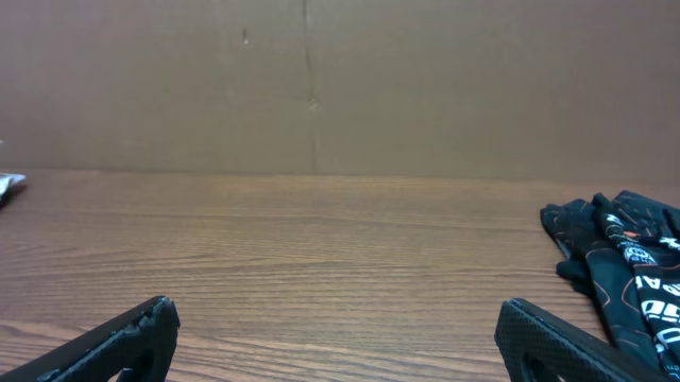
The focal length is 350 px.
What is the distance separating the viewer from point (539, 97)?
1.753 feet

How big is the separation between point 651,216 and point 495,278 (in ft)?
0.831

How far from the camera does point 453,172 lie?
60.7 centimetres

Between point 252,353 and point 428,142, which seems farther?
point 428,142

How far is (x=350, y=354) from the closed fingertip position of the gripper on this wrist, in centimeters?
22.7

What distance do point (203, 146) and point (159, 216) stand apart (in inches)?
6.88

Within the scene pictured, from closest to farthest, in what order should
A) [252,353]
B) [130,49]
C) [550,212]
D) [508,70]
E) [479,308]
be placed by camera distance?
1. [252,353]
2. [479,308]
3. [550,212]
4. [508,70]
5. [130,49]

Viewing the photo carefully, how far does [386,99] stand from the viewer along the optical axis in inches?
22.21

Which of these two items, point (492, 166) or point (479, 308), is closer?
point (479, 308)

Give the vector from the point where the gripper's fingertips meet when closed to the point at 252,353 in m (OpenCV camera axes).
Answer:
(-0.073, 0.108, 0.203)

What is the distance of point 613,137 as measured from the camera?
54.8 cm

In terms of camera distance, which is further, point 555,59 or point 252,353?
point 555,59

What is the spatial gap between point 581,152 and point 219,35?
0.621 m

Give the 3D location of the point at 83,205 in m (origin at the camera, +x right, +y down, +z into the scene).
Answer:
(-0.413, 0.026, 0.556)

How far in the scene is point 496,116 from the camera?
555 millimetres

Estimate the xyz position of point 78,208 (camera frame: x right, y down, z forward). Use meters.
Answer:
(-0.416, 0.031, 0.549)

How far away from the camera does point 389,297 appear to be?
0.355m

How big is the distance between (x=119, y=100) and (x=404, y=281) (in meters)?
0.589

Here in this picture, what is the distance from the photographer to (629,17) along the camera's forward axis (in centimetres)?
47.4

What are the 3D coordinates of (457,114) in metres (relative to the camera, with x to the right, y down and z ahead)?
(0.197, -0.123, 0.561)

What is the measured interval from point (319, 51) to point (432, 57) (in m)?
0.177

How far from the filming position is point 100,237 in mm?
470

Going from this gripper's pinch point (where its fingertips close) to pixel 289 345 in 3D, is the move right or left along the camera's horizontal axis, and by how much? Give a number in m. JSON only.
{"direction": "left", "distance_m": 0.042}

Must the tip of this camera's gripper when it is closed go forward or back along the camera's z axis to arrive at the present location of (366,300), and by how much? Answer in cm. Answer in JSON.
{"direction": "forward", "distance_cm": 25.7}

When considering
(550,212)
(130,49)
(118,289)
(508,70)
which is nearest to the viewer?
(118,289)

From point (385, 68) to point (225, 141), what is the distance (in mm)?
312

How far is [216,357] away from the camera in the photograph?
29.6 cm
